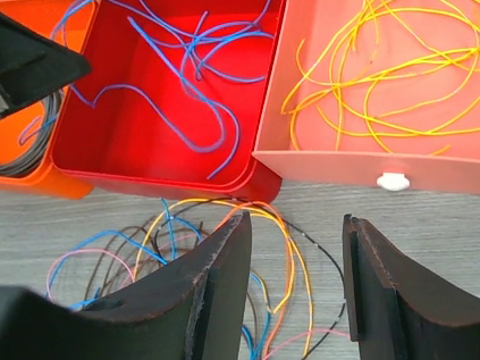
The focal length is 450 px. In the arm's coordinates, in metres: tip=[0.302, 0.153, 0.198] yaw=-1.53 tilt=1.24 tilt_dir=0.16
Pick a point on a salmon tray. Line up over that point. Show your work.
Salmon tray: at (418, 160)
Where the gripper would land: (384, 287)
Gap right in the image ≈ 0.034 m
Gap up in the image ≈ 0.066 m
Image right, in the arm's axes = (cos(yaw), sin(yaw)) = (cos(-1.53), sin(-1.53)) = (0.041, -0.999)
Image up, in the arm's axes = (-sin(yaw), cos(yaw)) = (0.999, 0.041)
Move = gap right × image right + gap up × image up = 0.034 × (0.041, -0.999) + 0.066 × (0.999, 0.041) = (0.067, -0.031) m
Goal = tip + move = (0.302, 0.153) + (0.067, -0.031) = (0.369, 0.122) m
Distance to move = √(0.067² + (-0.031)²) = 0.074 m
Lined up before moving (within 0.02 m)? 0.074 ≥ 0.02, so no
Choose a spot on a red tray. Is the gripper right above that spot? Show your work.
Red tray: at (123, 132)
Where the gripper would land: (384, 287)
Gap right in the image ≈ -0.237 m
Gap up in the image ≈ 0.146 m
Image right, in the arm's axes = (cos(yaw), sin(yaw)) = (cos(-1.53), sin(-1.53)) = (0.041, -0.999)
Image up, in the arm's axes = (-sin(yaw), cos(yaw)) = (0.999, 0.041)
Move = gap right × image right + gap up × image up = -0.237 × (0.041, -0.999) + 0.146 × (0.999, 0.041) = (0.136, 0.243) m
Goal = tip + move = (0.302, 0.153) + (0.136, 0.243) = (0.438, 0.396) m
Distance to move = √(0.136² + 0.243²) = 0.278 m
Lined up (within 0.02 m)? 0.278 ≥ 0.02, so no
